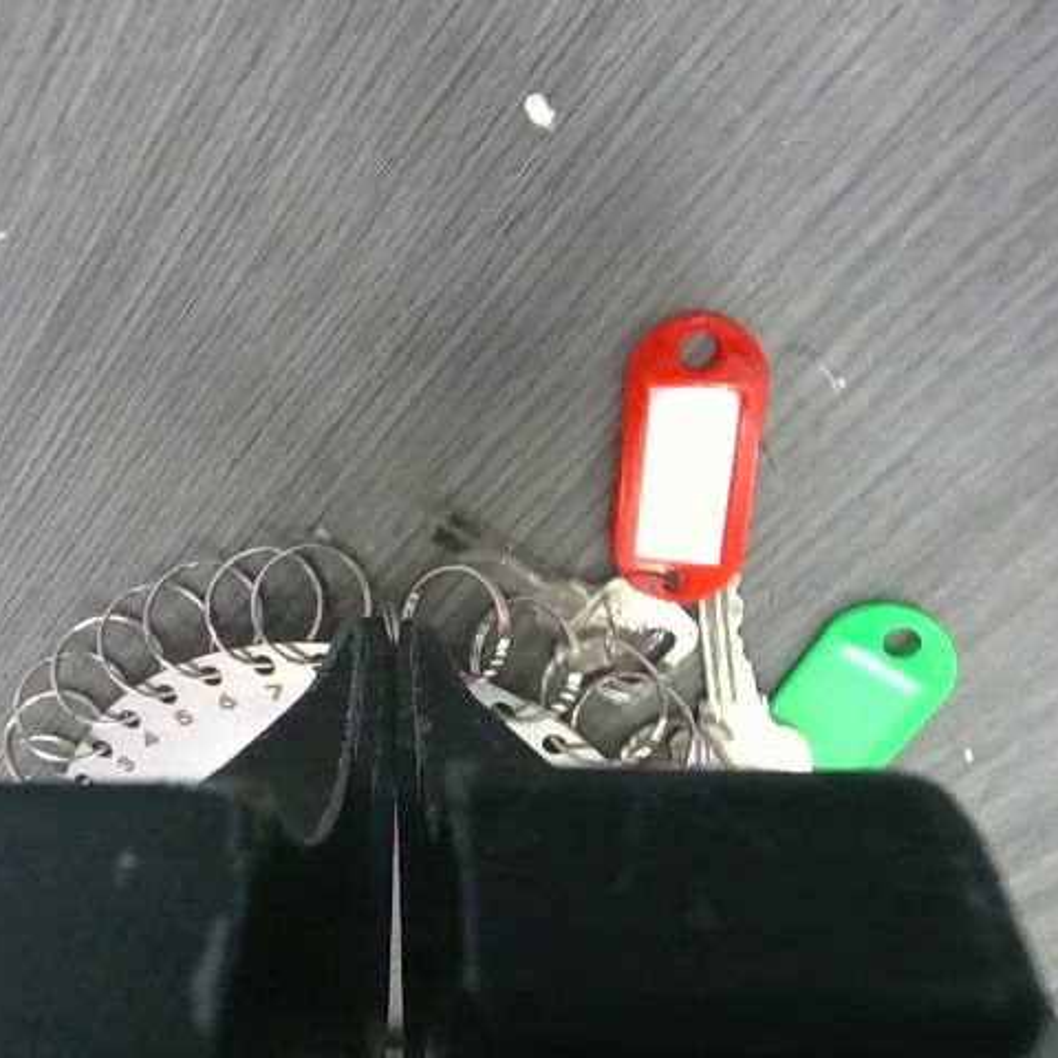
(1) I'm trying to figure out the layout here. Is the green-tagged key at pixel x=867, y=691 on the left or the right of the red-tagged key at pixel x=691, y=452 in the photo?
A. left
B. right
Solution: B. right
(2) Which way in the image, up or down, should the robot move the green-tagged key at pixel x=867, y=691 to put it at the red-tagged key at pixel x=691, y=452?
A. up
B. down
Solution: A. up
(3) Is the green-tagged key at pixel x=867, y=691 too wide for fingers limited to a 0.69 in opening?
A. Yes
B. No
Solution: A. Yes
